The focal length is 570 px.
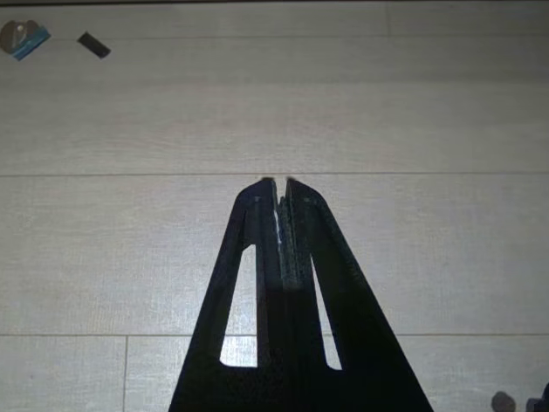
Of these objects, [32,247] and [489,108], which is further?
[489,108]

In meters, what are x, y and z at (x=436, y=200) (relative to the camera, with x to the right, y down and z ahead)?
(0.196, -0.007, 0.710)

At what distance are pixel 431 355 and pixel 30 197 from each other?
51.5cm

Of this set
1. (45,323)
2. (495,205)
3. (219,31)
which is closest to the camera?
(45,323)

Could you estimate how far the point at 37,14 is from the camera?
0.759 meters

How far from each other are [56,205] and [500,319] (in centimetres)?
54.5

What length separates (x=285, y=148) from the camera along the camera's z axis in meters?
0.720

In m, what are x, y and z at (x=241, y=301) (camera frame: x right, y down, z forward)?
(-0.040, 0.111, 0.660)

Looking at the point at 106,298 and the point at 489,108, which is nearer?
the point at 106,298

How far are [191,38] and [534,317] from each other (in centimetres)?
55.0

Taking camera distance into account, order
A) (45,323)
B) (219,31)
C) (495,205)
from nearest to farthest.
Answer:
(45,323)
(495,205)
(219,31)

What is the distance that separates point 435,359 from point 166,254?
1.091 ft

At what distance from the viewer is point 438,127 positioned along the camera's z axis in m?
0.741

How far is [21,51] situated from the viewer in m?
0.741

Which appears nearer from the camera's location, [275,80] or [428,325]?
[428,325]

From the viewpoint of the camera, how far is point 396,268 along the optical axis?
2.235 ft

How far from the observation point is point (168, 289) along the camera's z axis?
656 millimetres

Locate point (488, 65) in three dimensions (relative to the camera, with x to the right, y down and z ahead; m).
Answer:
(0.278, -0.185, 0.771)

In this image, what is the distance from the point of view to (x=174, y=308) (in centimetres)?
65.0

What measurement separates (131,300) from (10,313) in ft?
0.468

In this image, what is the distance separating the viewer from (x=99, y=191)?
0.689 meters

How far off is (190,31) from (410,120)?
0.314 meters

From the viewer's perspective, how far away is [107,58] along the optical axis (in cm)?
74.7
